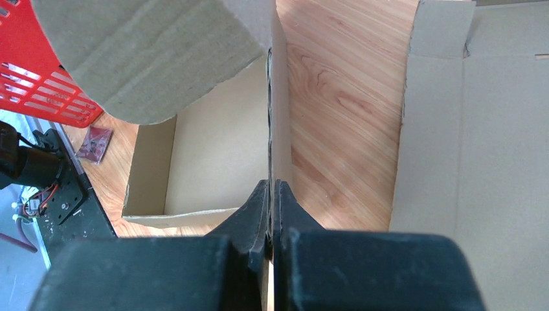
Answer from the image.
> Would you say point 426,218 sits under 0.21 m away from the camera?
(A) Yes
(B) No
B
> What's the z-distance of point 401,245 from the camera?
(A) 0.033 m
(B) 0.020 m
A
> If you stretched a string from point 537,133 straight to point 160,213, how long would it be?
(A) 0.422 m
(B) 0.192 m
A
